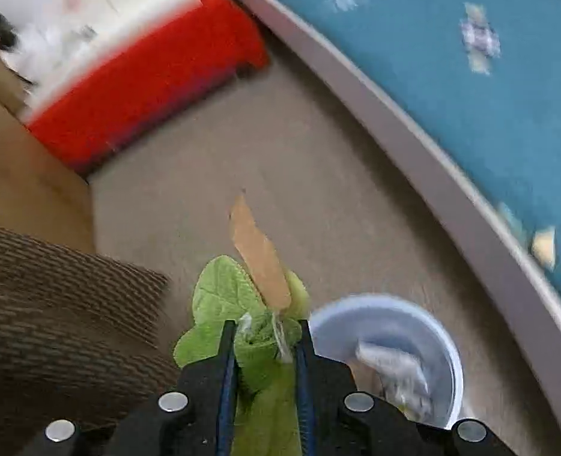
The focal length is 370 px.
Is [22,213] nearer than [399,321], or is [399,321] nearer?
[399,321]

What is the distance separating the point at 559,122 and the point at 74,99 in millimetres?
1156

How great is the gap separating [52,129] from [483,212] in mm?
1156

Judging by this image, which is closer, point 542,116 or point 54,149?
point 542,116

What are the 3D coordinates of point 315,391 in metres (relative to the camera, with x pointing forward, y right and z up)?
(0.086, 0.009, -0.041)

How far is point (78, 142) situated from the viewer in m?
1.054

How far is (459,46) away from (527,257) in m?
0.306

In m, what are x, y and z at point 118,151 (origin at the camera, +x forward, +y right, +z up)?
(1.224, -0.579, 0.278)

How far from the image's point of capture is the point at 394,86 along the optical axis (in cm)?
43.2

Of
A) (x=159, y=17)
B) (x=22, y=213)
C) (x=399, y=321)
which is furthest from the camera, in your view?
(x=159, y=17)

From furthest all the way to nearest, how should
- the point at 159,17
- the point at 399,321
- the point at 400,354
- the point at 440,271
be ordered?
the point at 159,17 > the point at 440,271 > the point at 400,354 > the point at 399,321

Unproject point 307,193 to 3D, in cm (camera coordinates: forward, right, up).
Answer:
(89.2, 6.6, 8.3)

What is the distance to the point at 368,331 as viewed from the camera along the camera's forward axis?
54.6 cm

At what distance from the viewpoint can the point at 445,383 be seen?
0.448 metres

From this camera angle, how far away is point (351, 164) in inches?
35.16

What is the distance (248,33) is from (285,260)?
71.0 cm

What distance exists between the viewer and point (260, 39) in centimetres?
106.7

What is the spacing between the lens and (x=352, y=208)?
834 millimetres

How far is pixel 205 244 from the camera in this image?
0.913 metres

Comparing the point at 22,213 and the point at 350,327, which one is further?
the point at 22,213

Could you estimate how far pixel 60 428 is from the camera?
0.064 meters

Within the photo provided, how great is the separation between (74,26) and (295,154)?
0.949 m

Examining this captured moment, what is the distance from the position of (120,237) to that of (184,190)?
0.240 meters
